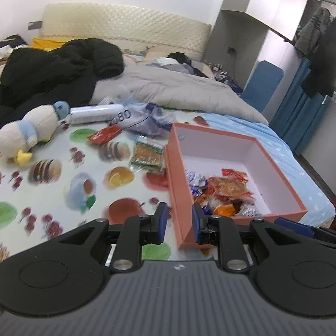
For the salmon-pink open box at (x=178, y=165) and the red packet at (x=104, y=134), whose distance to the camera is larger?
Answer: the red packet
The blue-white plastic bag at (x=144, y=116) is less than 900 millimetres from camera, true? Reply YES or NO.
Answer: YES
What distance is there between the red packet at (x=104, y=134) and the plush duck at (x=30, y=129)?
Answer: about 248 millimetres
